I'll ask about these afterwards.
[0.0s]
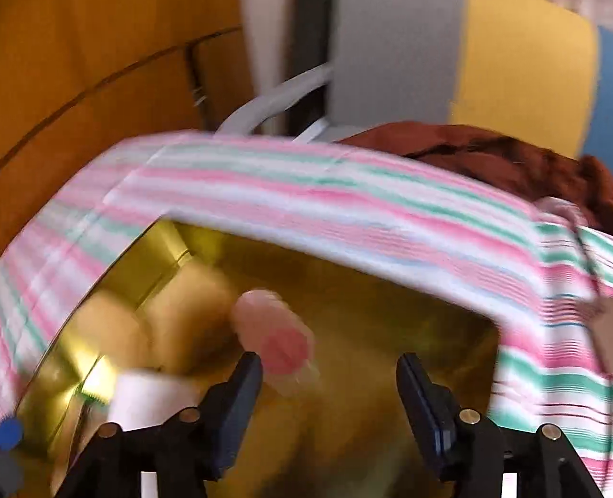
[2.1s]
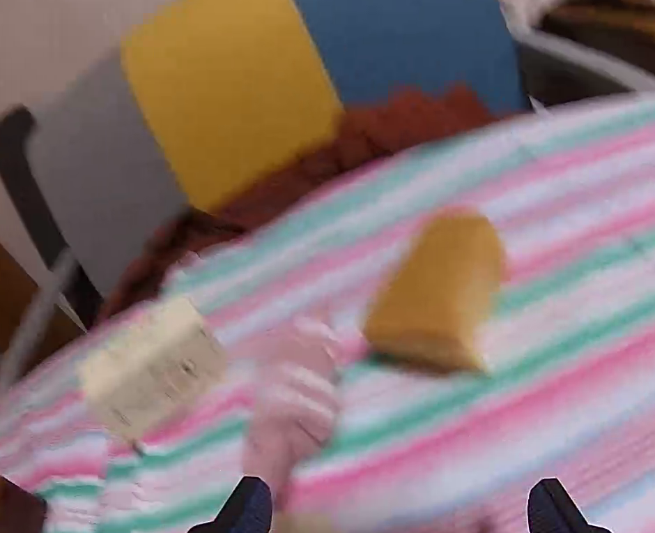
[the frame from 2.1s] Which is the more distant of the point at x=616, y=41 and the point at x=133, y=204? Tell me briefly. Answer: Probably the point at x=133, y=204.
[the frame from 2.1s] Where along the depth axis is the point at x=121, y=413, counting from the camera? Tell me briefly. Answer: About 9.1 inches from the camera.
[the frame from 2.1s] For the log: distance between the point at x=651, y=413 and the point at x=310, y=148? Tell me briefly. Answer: Looks like 29.2 inches.
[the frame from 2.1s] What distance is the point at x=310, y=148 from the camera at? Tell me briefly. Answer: About 31.5 inches.
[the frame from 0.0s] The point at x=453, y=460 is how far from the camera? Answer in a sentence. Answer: The depth is 1.9 inches.
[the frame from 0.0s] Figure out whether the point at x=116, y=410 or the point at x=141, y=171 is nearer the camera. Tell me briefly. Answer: the point at x=116, y=410
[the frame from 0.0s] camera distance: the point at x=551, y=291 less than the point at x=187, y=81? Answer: yes
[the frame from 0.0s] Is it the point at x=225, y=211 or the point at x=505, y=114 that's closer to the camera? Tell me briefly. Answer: The point at x=225, y=211.
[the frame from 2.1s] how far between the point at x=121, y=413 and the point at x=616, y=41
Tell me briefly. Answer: Close to 38.3 inches.
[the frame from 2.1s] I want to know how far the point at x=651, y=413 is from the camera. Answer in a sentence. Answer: Its depth is about 5.4 inches.
